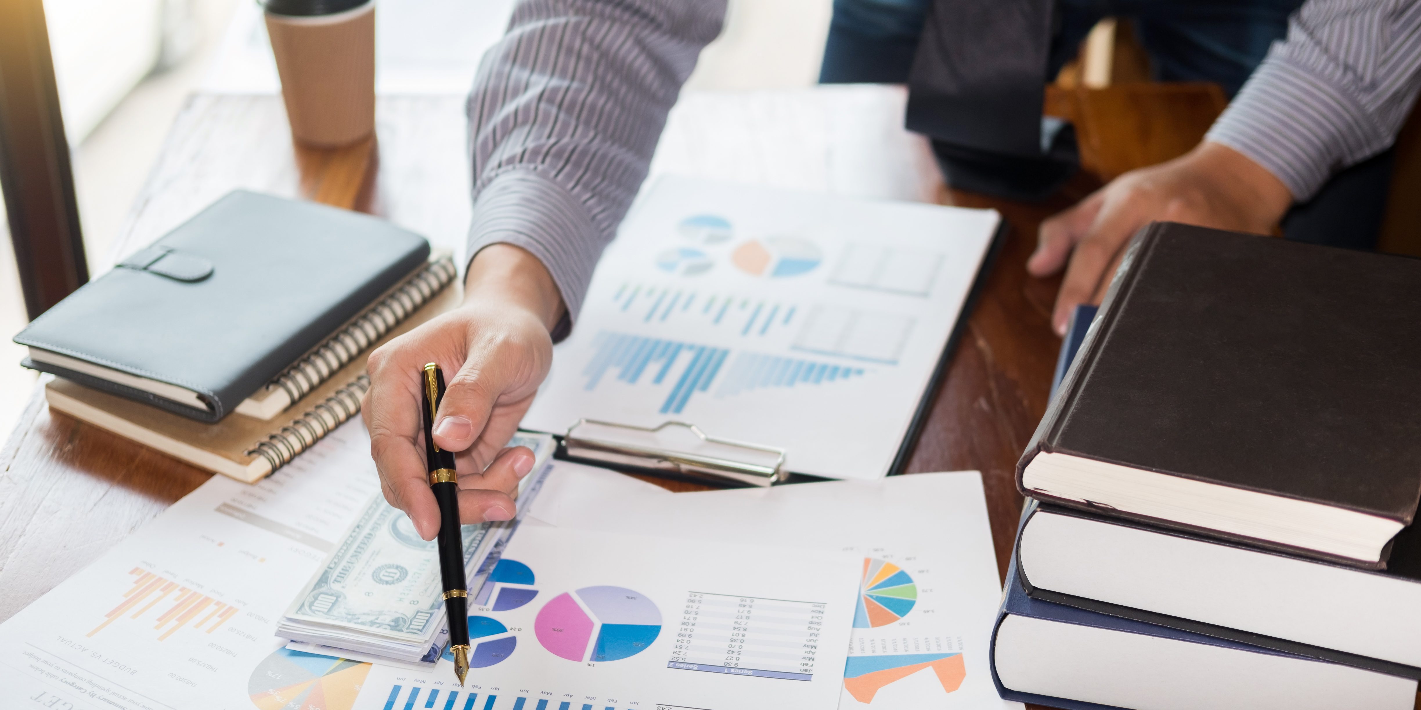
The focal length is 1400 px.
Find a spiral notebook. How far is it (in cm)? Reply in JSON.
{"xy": [300, 382], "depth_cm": 66.9}
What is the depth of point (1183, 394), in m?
0.524
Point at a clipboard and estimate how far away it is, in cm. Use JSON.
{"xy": [742, 455], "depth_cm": 65.5}
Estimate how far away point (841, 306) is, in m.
0.755
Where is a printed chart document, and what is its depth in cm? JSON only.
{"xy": [771, 318], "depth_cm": 74.6}
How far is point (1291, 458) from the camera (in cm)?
49.6
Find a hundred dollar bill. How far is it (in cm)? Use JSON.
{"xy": [388, 578], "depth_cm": 58.3}
